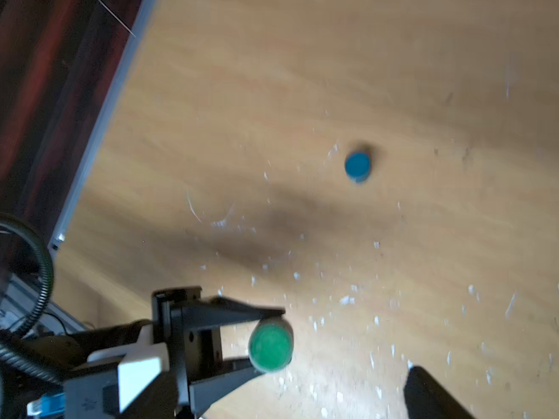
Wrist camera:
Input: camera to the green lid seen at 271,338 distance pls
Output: 205 mm
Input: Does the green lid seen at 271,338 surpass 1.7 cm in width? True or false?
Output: true
